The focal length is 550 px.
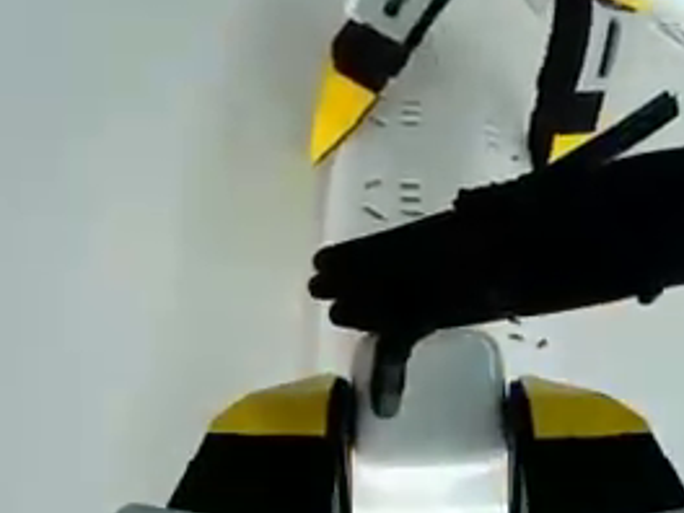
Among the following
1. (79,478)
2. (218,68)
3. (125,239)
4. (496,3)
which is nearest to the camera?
(79,478)

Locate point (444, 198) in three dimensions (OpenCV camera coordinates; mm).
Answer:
(41, -23, 216)

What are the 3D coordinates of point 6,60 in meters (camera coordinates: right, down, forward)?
(-0.165, -0.082, 0.214)

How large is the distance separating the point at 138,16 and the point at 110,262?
133 millimetres

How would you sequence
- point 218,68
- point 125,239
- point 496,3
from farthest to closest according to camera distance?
point 496,3
point 218,68
point 125,239

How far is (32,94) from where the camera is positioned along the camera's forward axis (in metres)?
0.213

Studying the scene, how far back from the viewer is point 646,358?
0.245m

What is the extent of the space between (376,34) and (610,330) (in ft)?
0.585

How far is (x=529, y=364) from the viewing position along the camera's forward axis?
20.7cm

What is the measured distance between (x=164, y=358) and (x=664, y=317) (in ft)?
0.805

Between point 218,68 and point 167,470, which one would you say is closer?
point 167,470

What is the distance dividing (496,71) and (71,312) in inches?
10.31

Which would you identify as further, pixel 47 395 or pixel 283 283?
pixel 283 283

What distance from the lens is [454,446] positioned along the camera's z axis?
10.3cm

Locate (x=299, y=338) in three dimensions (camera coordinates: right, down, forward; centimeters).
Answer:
(-1.7, 3.1, 20.7)

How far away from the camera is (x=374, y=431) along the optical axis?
106 millimetres

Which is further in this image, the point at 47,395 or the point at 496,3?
the point at 496,3

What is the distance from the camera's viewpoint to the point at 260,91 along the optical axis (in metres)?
0.250

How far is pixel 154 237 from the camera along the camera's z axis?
0.676 ft

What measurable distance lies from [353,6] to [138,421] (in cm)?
16.7

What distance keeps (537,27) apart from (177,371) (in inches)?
12.47

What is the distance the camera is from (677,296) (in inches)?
10.55

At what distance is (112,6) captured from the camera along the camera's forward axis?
245mm
